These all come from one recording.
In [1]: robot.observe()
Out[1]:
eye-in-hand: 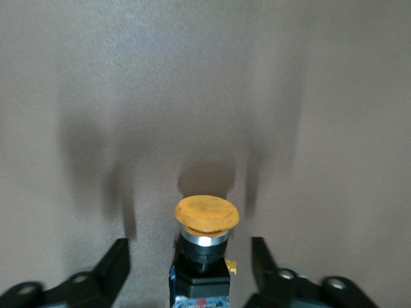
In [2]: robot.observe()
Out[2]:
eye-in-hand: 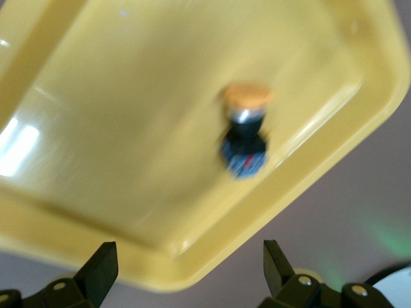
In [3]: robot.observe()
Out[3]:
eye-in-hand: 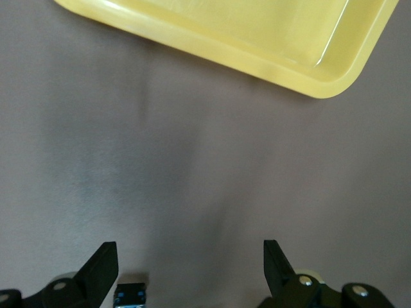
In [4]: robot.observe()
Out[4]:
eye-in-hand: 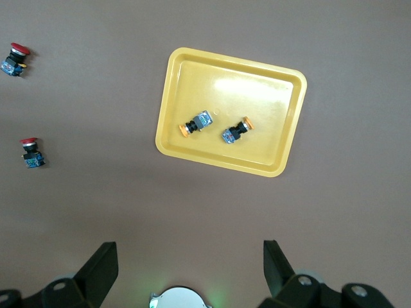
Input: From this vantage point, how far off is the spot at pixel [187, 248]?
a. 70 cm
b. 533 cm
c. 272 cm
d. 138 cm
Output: a. 70 cm
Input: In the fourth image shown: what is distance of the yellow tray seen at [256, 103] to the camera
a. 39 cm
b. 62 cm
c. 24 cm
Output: b. 62 cm
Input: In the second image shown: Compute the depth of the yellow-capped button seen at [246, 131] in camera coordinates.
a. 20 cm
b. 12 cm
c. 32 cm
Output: a. 20 cm
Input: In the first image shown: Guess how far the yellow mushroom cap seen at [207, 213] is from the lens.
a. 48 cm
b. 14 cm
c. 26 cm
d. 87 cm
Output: b. 14 cm
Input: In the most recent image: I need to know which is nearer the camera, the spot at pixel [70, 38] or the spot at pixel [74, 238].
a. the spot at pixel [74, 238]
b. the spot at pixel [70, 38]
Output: b. the spot at pixel [70, 38]
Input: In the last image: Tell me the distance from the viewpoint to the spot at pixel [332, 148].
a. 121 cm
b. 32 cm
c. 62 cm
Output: c. 62 cm
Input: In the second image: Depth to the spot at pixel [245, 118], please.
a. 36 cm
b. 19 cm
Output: b. 19 cm
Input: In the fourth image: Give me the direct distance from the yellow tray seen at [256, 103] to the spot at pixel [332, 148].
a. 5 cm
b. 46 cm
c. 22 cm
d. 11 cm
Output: c. 22 cm
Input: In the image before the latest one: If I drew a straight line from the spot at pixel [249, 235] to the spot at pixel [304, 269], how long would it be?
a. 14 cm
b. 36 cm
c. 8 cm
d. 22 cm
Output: a. 14 cm
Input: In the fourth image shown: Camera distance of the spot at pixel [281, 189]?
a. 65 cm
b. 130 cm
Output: a. 65 cm
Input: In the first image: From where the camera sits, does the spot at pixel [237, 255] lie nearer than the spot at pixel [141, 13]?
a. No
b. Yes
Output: a. No
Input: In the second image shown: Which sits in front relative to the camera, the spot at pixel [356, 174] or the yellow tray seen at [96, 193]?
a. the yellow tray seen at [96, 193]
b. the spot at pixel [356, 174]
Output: a. the yellow tray seen at [96, 193]
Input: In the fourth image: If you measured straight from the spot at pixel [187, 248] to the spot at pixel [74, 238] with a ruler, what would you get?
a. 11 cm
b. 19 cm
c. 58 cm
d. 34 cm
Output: d. 34 cm
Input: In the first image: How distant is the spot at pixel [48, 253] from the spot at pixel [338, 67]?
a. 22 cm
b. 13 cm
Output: a. 22 cm
